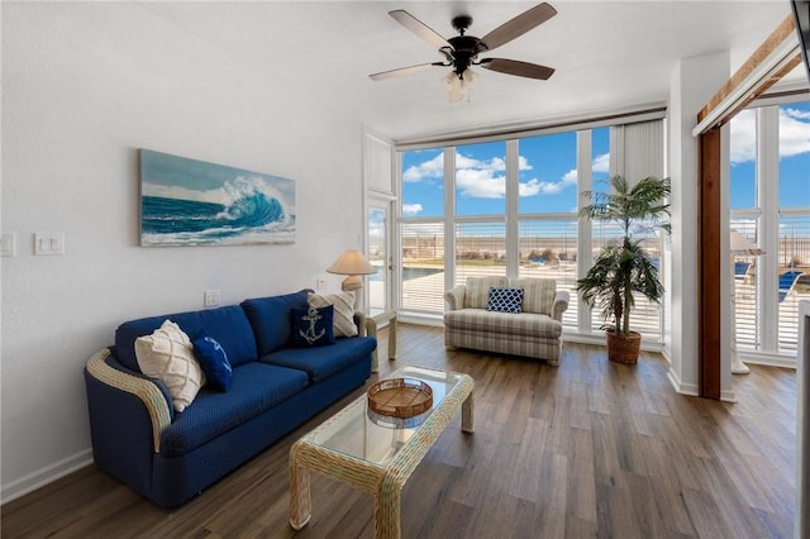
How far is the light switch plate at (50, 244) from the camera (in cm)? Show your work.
Edges: (33, 244), (64, 244)
Physical size: about 18.1 cm
Apparent size = 64 - 33 = 31 px
Focal length: about 360 px
Distance = focal length * physical size / apparent size = 360 * 18.1 / 31 = 210.2 cm
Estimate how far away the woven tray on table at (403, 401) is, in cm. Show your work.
Edges: (367, 398), (433, 398)
Physical size: about 39.3 cm
Apparent size = 433 - 367 = 66 px
Distance = focal length * physical size / apparent size = 360 * 39.3 / 66 = 214.4 cm
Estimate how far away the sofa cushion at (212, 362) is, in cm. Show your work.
Edges: (200, 332), (226, 391)
Physical size: about 39.1 cm
Apparent size = sqrt((226 - 200)^2 + (391 - 332)^2) = 64 px
Distance = focal length * physical size / apparent size = 360 * 39.1 / 64 = 219.9 cm
